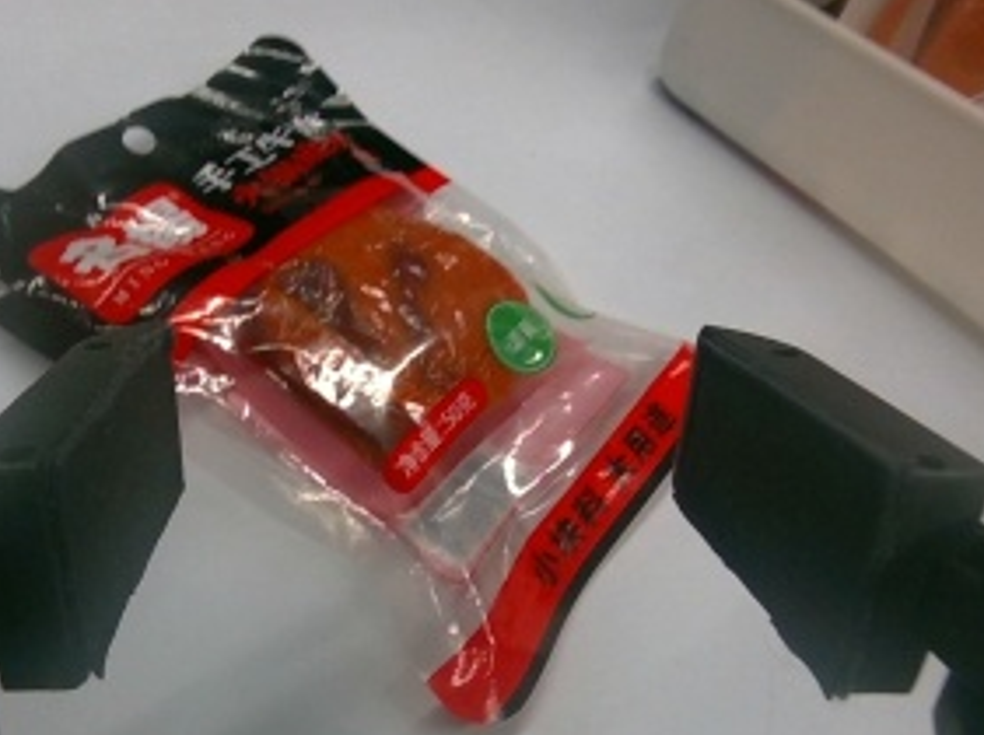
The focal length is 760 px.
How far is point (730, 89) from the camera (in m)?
0.248
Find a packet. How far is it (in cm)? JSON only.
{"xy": [456, 407], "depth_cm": 15.0}
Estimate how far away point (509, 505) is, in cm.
15.1
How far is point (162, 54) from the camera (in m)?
0.234
